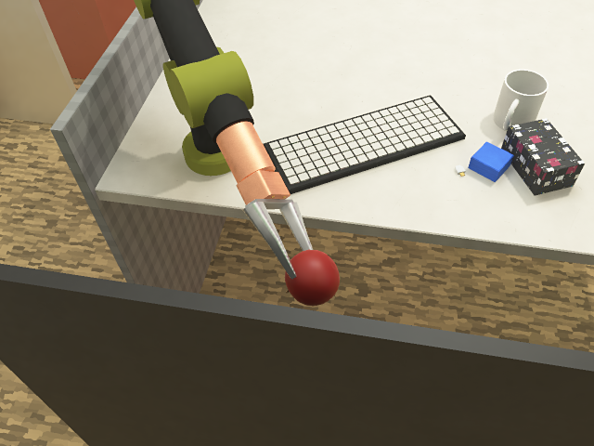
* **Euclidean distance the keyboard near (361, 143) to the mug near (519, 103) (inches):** 11.6
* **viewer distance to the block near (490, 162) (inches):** 37.7
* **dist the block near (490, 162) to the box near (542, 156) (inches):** 3.3
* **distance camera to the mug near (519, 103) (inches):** 39.2
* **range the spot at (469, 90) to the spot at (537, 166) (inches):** 11.2
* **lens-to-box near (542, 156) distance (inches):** 36.4
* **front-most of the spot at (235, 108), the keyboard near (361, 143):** spot at (235, 108)
